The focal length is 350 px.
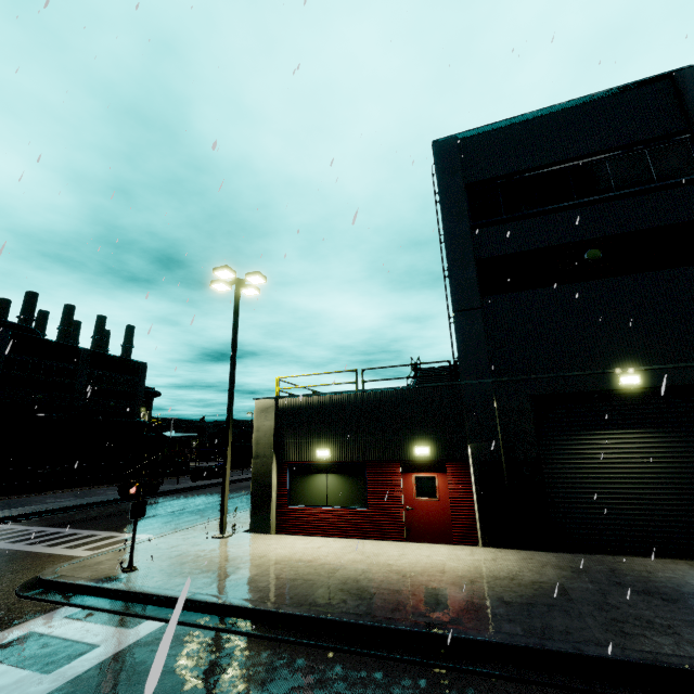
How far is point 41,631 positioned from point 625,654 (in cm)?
1002

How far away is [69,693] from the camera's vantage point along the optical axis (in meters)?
4.91

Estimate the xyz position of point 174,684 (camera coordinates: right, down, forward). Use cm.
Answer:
(-251, 490, 503)

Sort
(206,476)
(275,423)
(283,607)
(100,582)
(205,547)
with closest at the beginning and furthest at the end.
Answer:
(283,607)
(100,582)
(205,547)
(275,423)
(206,476)

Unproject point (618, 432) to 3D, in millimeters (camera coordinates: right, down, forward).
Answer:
(8042, 2520, 10273)

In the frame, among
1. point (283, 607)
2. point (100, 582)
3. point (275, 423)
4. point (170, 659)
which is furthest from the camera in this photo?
point (275, 423)

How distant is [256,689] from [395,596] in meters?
3.16

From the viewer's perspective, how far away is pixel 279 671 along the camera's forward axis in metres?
5.25

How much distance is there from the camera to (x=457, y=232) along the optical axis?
12.9 m

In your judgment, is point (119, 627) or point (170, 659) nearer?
point (170, 659)

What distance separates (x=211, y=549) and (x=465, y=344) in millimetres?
10499

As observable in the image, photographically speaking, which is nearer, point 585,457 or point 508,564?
point 508,564

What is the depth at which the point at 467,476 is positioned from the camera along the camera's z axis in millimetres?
11000

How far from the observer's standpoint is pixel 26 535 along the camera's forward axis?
14617 mm

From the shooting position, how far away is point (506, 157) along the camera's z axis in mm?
13250

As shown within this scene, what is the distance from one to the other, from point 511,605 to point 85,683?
712 cm

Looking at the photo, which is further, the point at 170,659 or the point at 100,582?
the point at 100,582

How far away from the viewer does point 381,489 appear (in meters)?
11.8

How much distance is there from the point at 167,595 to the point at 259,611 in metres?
2.29

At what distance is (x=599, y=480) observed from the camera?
399 inches

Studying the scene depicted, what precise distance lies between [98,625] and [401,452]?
863 cm

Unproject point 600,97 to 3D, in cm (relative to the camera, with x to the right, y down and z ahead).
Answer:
(917, -905, 1256)

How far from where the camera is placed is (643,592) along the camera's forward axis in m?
6.96
